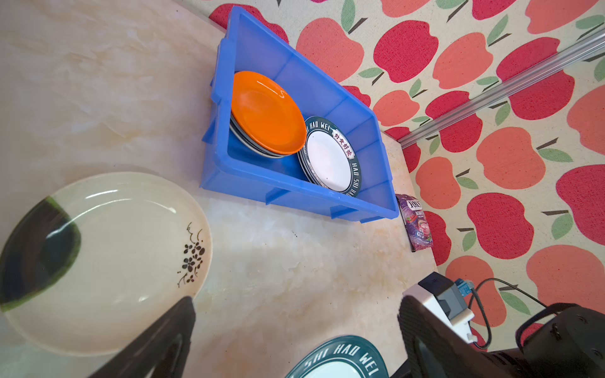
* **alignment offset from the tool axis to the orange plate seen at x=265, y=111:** left: 2.0 inches, up: 1.2 inches
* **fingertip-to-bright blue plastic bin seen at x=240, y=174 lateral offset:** left: 2.2 inches
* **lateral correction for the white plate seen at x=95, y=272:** left
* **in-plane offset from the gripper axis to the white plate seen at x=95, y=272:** left: 7.1 inches, down: 2.5 inches
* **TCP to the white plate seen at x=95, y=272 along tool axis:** 3.0 inches
